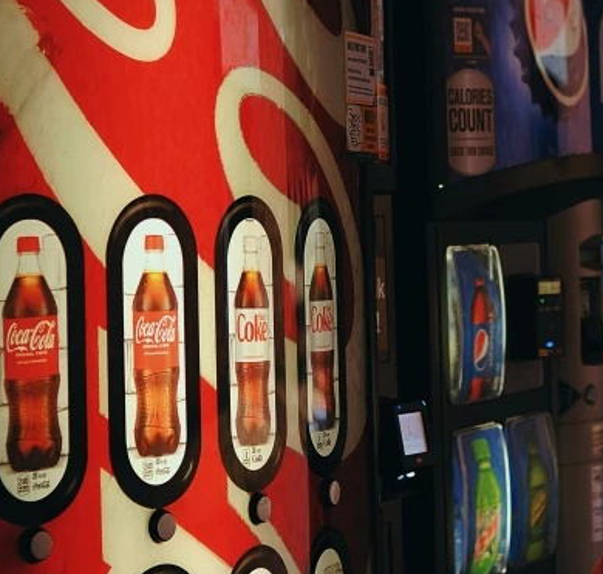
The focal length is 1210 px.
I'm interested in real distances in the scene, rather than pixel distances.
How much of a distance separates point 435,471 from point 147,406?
3.64ft

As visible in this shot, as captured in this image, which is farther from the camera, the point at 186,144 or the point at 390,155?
the point at 390,155

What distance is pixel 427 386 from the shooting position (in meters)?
2.95

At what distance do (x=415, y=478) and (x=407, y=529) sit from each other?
17cm

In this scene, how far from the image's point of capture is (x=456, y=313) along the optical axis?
300cm

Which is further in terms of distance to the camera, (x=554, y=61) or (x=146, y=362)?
(x=554, y=61)

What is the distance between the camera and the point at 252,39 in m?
2.18

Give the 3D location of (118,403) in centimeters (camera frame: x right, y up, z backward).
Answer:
(-30, -19, -199)

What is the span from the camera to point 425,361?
2954 millimetres

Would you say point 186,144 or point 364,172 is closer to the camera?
point 186,144

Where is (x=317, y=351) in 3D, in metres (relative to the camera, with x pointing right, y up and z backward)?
(0.03, -0.13, -2.37)

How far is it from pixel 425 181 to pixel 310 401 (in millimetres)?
820

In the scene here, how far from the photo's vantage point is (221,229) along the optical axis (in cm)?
214

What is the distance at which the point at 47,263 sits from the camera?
1907mm

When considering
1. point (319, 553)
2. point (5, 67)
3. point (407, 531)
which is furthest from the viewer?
point (407, 531)

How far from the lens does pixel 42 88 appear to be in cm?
189

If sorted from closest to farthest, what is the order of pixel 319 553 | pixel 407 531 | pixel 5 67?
pixel 5 67, pixel 319 553, pixel 407 531

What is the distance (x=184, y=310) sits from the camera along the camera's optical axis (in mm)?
2088

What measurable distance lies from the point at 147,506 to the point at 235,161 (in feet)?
2.03

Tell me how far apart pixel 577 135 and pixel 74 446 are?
1.92 meters

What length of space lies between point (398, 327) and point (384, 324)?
206 millimetres

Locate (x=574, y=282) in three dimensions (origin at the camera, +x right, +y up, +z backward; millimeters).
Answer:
(738, 13, -3280)

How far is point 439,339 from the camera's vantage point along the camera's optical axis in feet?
9.74
